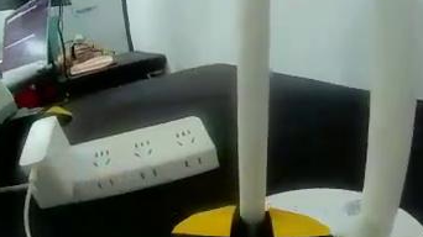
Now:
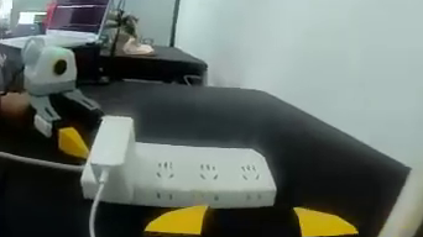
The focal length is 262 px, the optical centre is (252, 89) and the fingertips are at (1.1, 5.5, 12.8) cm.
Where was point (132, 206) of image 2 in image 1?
[83, 204]
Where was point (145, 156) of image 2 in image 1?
[82, 152]
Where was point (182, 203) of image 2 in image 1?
[124, 186]
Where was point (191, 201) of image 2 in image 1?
[131, 182]
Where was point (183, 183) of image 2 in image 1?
[119, 166]
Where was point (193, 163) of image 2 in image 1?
[128, 145]
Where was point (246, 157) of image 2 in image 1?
[181, 124]
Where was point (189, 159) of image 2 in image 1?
[124, 142]
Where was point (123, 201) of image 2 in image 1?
[67, 200]
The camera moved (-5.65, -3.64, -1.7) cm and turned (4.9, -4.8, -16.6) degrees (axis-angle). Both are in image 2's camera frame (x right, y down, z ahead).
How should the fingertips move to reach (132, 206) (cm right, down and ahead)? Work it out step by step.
Match in image 1: (83, 204)
Lens distortion: too large to triangulate
Depth by eye ≈ 21.2 cm
Right of the camera ≈ -11.4 cm
Down from the camera ≈ 11.2 cm
From the fingertips = (right, down, depth) - fingertips = (-11.4, 11.2, 21.2) - (1.1, 5.5, 12.8) = (-12.5, 5.7, 8.4) cm
Between the fingers? no
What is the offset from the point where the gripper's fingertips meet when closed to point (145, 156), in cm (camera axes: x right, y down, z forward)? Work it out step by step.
Match in image 1: (82, 152)
Lens distortion: too large to triangulate
Depth by eye ≈ 25.2 cm
Right of the camera ≈ -11.2 cm
Down from the camera ≈ 7.0 cm
From the fingertips = (right, down, depth) - fingertips = (-11.2, 7.0, 25.2) - (1.1, 5.5, 12.8) = (-12.3, 1.5, 12.4) cm
Between the fingers? no
